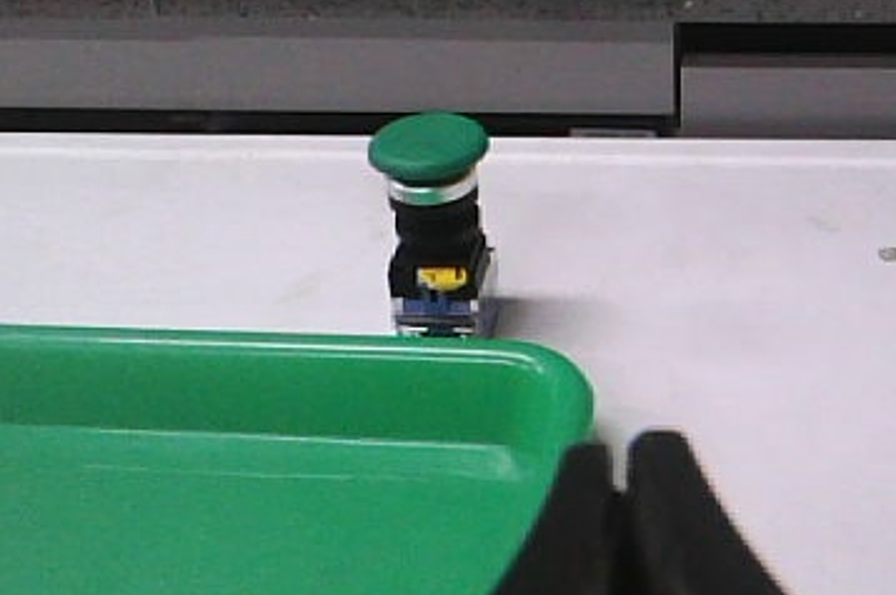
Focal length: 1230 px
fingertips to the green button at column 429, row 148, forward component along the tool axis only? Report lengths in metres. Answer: About 0.270 m.
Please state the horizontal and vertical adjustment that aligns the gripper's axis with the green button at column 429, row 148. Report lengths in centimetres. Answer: Left by 6.3 cm / down by 5.1 cm.
